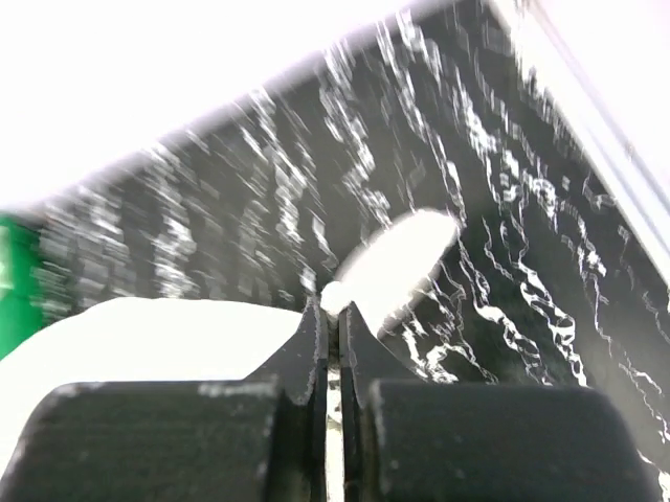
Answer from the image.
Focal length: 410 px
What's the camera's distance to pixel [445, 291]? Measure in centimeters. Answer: 50.4
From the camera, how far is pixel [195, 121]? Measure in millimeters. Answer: 711
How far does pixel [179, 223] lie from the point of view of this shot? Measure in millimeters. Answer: 677
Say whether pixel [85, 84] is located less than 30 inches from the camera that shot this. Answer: yes
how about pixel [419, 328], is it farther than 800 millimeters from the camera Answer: no
